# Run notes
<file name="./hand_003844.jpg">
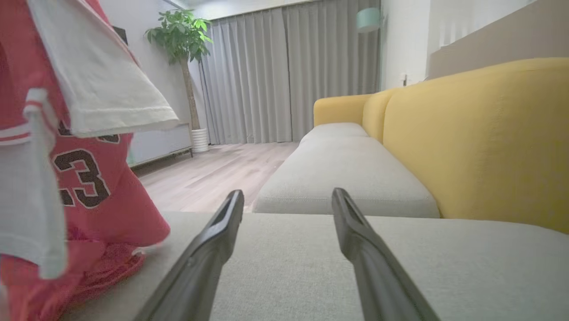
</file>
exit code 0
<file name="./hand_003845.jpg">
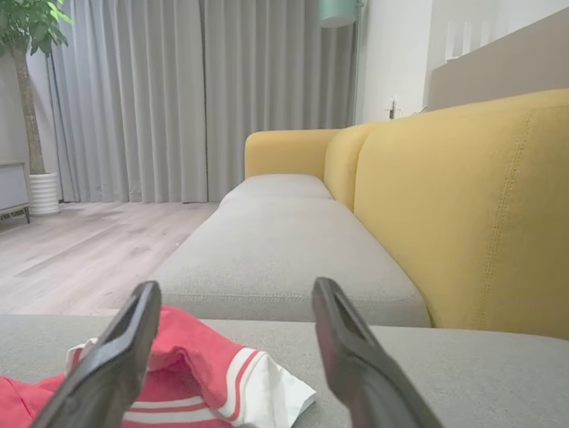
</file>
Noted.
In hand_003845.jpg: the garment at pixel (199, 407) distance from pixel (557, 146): 602 mm
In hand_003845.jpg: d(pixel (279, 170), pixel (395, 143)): 1915 mm
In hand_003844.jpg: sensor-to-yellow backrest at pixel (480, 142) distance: 499 mm
